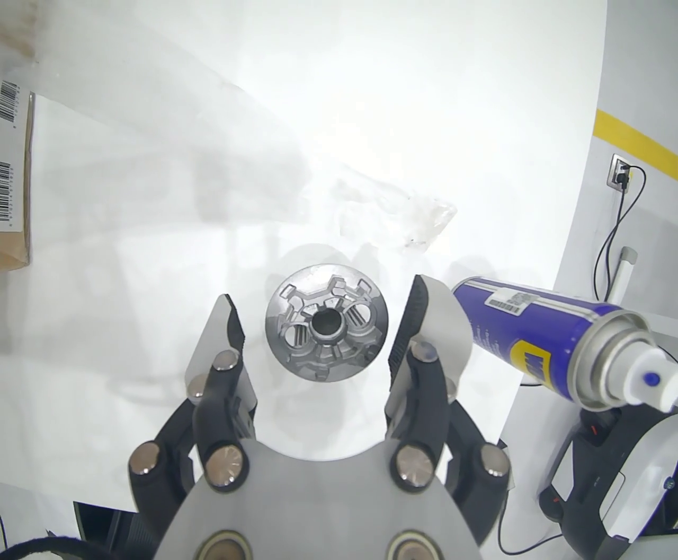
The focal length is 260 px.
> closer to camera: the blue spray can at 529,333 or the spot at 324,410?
The blue spray can at 529,333
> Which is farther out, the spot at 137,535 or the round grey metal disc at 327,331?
The spot at 137,535
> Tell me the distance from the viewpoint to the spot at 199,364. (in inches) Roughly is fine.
Roughly 3 inches
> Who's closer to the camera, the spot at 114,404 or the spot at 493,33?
The spot at 493,33
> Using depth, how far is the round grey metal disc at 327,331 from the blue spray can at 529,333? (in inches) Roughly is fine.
Roughly 4 inches
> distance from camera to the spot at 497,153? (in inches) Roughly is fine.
Roughly 6 inches
